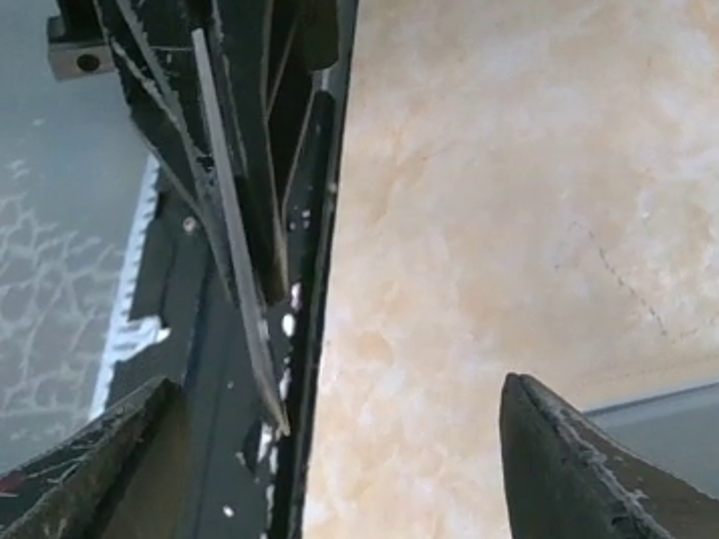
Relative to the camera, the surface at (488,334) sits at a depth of 38.1 cm.
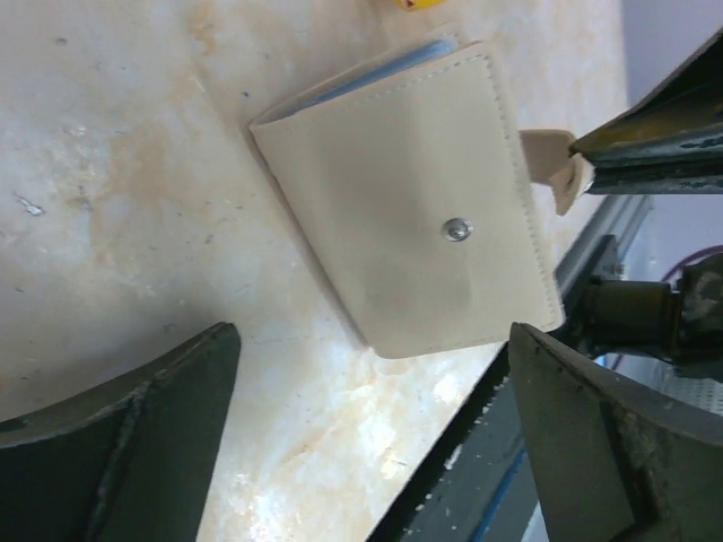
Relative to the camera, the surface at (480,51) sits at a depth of 13.3 cm.
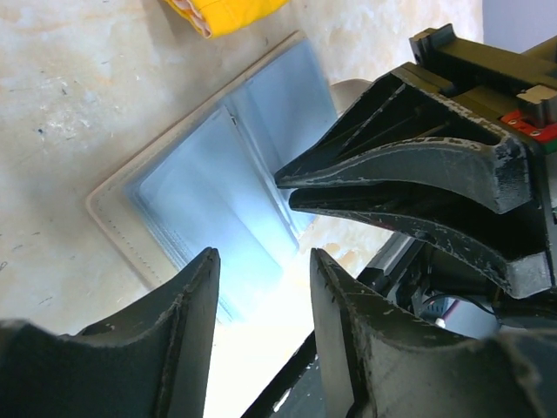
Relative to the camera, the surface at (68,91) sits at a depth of 13.3 cm.
